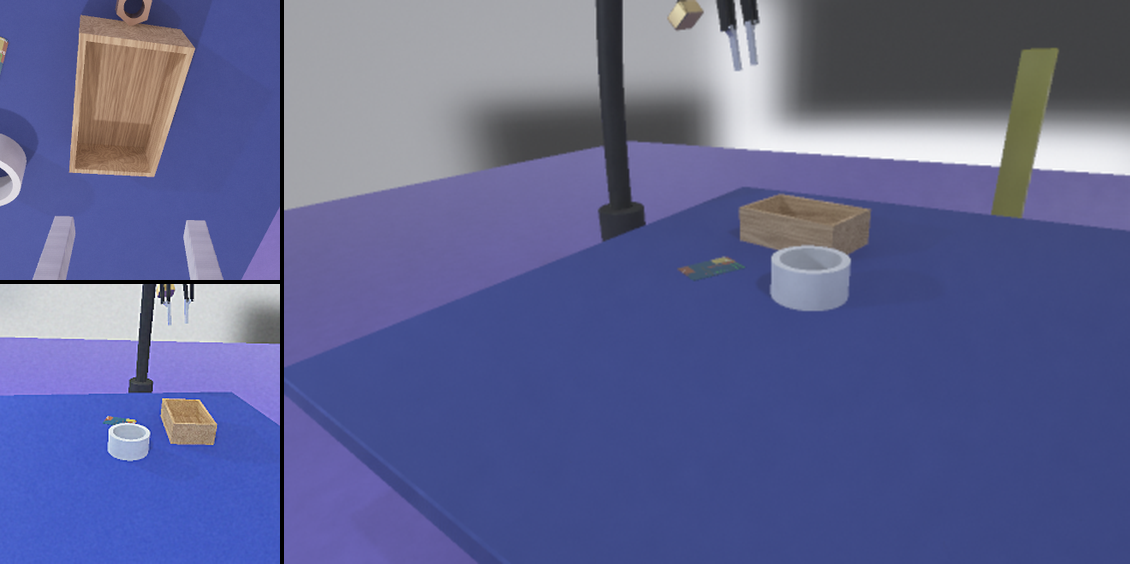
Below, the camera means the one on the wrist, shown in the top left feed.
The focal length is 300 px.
How far away from the viewer does the surface at (94,44) sit?

The camera is 12.9 inches from the surface at (94,44).

Can you tell me which is farther away, the surface at (109,113) or the nut at (138,14)?

The surface at (109,113), by depth.

Work out how far the bin at (125,95) is from the camera's viewpoint.

It's roughly 14.7 inches from the lens.

What is the depth value of the surface at (150,174)?

15.3 inches from the camera.

For this image, is the surface at (23,188) less than 34 inches away from the camera? (Y/N)

Y

